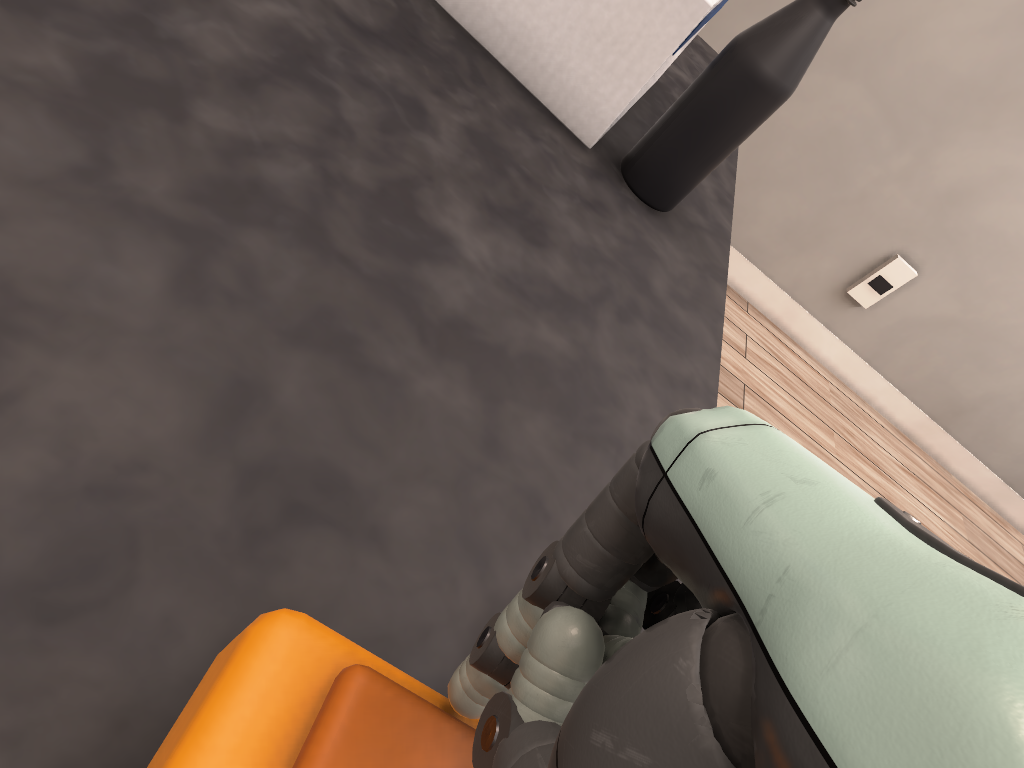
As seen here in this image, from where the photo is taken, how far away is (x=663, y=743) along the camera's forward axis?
89 mm

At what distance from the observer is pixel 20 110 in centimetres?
28.1

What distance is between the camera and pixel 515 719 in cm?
13.9

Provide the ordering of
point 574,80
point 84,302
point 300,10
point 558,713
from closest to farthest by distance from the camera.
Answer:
1. point 558,713
2. point 84,302
3. point 300,10
4. point 574,80

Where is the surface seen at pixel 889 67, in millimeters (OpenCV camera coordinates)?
(1110, -931, 2038)

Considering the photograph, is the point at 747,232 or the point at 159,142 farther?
the point at 747,232

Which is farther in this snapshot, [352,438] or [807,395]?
[807,395]

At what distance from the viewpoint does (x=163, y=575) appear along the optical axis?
0.222 m

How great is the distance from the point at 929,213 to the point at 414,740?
260.9 cm

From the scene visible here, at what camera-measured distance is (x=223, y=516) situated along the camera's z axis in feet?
0.796

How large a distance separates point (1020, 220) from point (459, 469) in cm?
257.1

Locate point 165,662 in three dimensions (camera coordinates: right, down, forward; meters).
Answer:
(-0.105, 0.084, 0.210)

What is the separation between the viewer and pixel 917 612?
7.4cm

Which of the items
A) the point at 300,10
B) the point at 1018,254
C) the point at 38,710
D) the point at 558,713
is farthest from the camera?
the point at 1018,254

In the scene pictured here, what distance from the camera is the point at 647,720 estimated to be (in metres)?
0.091

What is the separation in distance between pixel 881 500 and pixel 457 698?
11.5 centimetres

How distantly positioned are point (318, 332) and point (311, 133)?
13.4 centimetres

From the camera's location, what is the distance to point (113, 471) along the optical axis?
9.05 inches

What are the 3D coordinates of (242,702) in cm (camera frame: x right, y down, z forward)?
(-6.0, 7.1, 15.4)

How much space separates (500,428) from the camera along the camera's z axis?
0.342m

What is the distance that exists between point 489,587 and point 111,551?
5.55 inches

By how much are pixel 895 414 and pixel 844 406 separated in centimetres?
31.3

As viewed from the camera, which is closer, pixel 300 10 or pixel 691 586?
pixel 691 586
